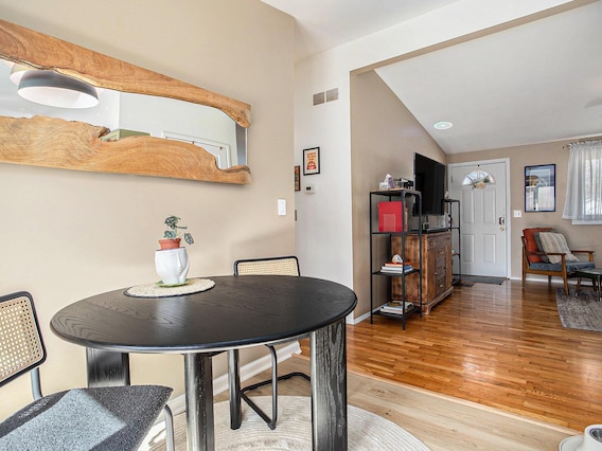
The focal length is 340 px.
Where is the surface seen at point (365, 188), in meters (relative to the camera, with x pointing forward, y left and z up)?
(3.51, -0.66, 0.38)

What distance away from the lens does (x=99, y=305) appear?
45.2 inches

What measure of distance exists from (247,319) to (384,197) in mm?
3219

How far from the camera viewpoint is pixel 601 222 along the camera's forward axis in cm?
466

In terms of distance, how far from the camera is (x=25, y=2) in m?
1.38

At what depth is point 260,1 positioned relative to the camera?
239 cm

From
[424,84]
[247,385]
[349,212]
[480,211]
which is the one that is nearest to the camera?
[247,385]

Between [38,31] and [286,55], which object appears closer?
[38,31]

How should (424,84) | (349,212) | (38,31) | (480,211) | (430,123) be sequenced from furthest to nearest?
(480,211), (430,123), (424,84), (349,212), (38,31)

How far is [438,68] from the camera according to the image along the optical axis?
356 centimetres

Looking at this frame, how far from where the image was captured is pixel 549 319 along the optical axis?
330 cm

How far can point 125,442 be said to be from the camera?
31.9 inches

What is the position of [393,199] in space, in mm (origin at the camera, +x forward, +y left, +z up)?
(4008, -1099, 308)

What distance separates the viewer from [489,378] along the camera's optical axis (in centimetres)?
212

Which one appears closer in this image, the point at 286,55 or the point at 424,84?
the point at 286,55

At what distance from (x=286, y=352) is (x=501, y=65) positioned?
345 centimetres

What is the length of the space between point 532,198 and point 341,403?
5439mm

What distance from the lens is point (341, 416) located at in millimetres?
1208

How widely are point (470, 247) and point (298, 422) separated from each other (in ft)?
16.6

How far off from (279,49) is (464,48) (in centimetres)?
188

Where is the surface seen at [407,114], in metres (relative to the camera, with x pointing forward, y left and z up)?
(4.42, -1.39, 1.45)

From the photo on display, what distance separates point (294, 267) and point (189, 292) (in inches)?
34.3

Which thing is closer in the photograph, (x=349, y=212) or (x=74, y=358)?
(x=74, y=358)
